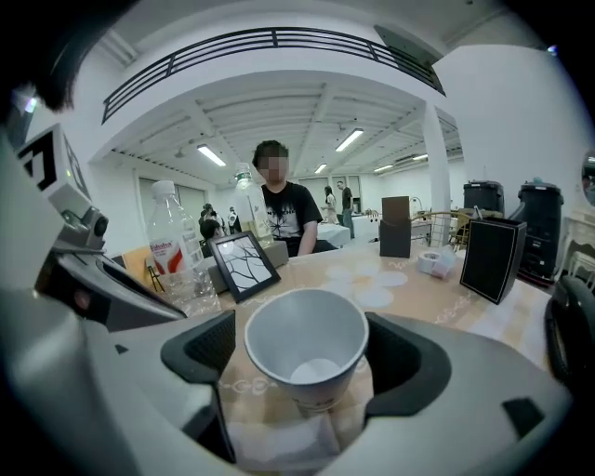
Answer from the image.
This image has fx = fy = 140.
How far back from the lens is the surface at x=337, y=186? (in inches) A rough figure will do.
I'd say 176 inches.
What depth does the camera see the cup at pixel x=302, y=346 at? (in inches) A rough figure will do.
The depth is 4 inches.
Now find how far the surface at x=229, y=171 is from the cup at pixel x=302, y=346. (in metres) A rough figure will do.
They're about 5.03 metres apart.
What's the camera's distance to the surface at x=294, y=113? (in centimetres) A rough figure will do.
Depth: 195 centimetres.
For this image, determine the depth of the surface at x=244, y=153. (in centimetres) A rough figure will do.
It's 316 centimetres away.
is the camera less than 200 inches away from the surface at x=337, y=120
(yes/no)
Yes.
